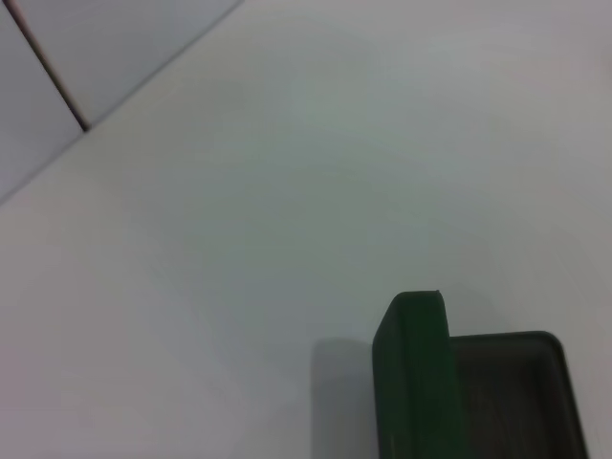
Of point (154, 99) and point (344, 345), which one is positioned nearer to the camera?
point (344, 345)

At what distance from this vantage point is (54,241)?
31.5 cm

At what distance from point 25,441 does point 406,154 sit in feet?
0.79

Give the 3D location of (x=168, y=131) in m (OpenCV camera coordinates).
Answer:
(-0.077, -0.059, 0.343)

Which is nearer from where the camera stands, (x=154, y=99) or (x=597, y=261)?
(x=597, y=261)

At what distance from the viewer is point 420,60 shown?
358mm

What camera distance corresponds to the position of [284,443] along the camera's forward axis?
0.26 metres

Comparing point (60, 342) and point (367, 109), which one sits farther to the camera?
point (367, 109)

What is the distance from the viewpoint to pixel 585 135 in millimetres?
328

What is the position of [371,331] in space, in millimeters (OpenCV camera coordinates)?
(35, 48, 282)

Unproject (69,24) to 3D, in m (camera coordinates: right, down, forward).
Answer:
(-0.116, -0.104, 0.295)

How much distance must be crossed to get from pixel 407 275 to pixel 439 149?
80 millimetres

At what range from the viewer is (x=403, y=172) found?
0.32m

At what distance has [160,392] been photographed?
275mm

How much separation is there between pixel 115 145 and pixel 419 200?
0.18 m

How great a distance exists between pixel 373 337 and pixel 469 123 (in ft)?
0.46

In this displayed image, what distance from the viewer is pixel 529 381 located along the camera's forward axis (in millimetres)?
262

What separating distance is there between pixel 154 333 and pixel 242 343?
0.04 metres

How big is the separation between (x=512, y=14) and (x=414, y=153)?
123 mm

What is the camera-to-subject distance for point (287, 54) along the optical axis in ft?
1.20

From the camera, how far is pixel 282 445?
261 millimetres
